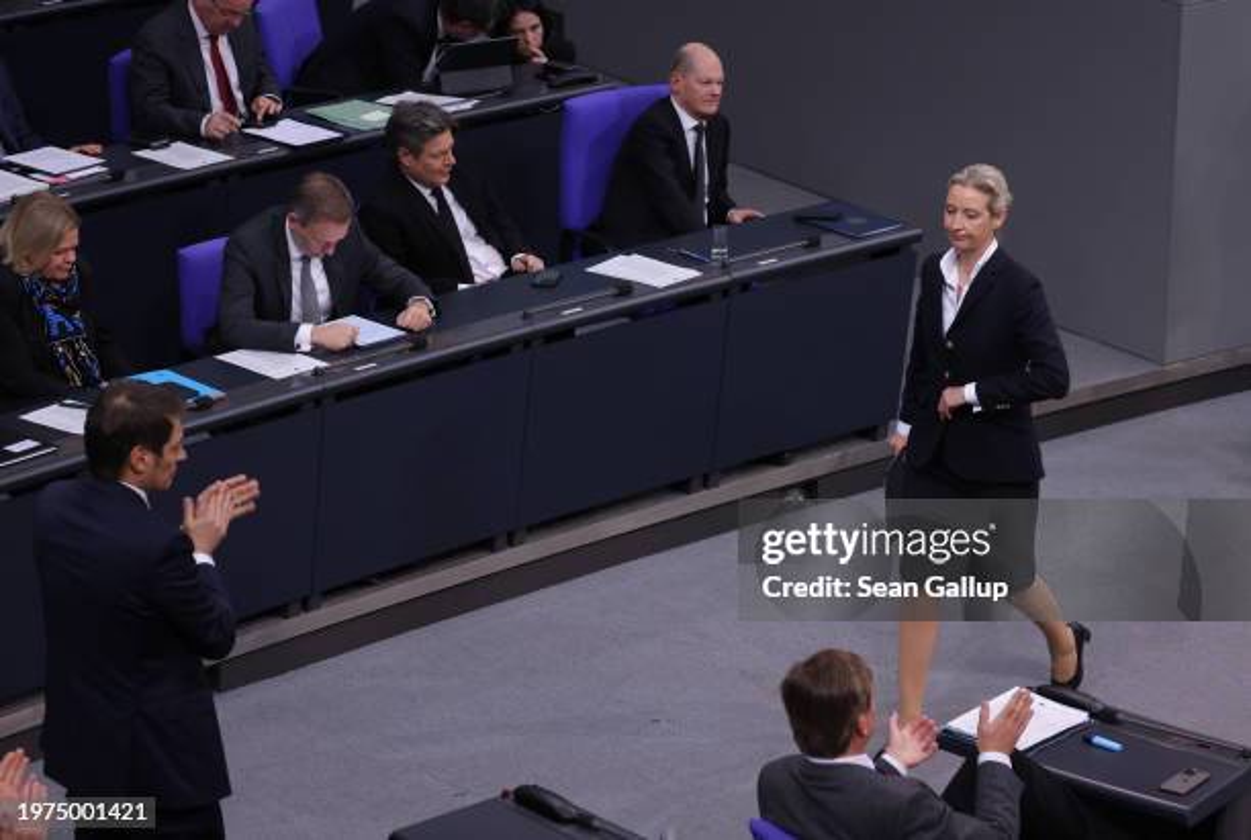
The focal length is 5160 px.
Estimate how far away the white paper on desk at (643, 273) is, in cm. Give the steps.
Endpoints: (585, 270), (702, 274)
Physical size ≈ 33.7 cm
Size in the image = √((702 - 585)² + (274 - 270)²) = 117 px
Depth = focal length · physical size / size in the image = 5160 · 33.7 / 117 = 1486.3 cm
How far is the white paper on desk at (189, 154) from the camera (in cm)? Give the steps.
Endpoints: (133, 152), (232, 159)
Physical size ≈ 30.1 cm
Size in the image = √((232 - 133)² + (159 - 152)²) = 99 px
Depth = focal length · physical size / size in the image = 5160 · 30.1 / 99 = 1568.8 cm
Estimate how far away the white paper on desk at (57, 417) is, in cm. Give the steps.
Endpoints: (20, 415), (84, 426)
Physical size ≈ 16.1 cm
Size in the image = √((84 - 20)² + (426 - 415)²) = 65 px
Depth = focal length · physical size / size in the image = 5160 · 16.1 / 65 = 1278.1 cm
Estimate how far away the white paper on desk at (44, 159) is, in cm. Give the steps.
Endpoints: (0, 157), (102, 162)
Physical size ≈ 31.0 cm
Size in the image = √((102 - 0)² + (162 - 157)²) = 102 px
Depth = focal length · physical size / size in the image = 5160 · 31.0 / 102 = 1568.2 cm
